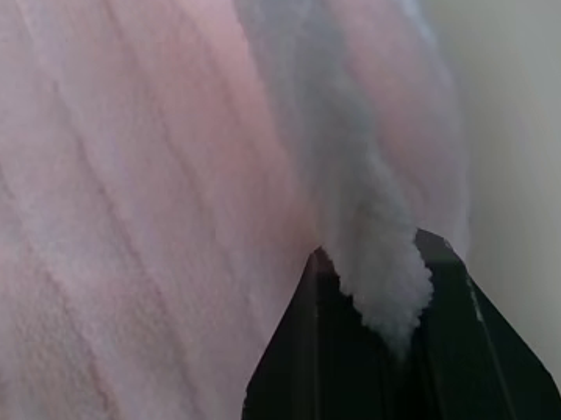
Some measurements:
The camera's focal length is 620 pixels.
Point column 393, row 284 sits 3 inches from the camera.
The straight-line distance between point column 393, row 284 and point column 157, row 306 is 2 inches.
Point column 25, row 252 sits 4 inches from the camera.
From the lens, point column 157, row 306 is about 4 inches away.
